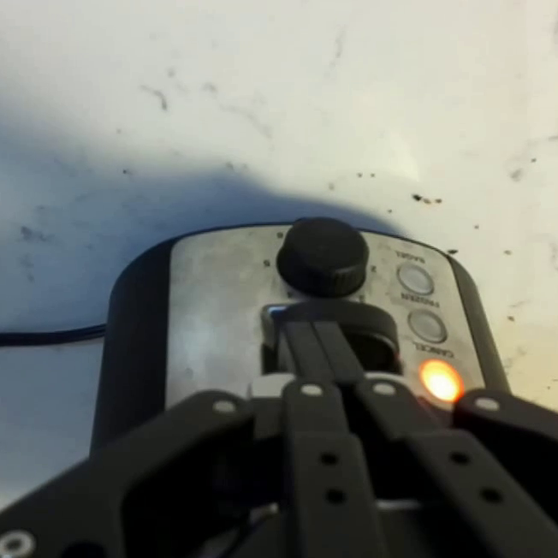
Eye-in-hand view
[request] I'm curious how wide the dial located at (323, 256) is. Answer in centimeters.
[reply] 2.8 cm or so.
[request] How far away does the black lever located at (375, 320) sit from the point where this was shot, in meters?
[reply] 0.190 m from the camera.
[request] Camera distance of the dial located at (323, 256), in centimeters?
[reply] Approximately 19.2 cm.
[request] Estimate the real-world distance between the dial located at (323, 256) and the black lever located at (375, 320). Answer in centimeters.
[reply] Roughly 2.5 cm in a straight line.
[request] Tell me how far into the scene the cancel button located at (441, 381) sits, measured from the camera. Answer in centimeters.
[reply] Maybe 18.4 cm.
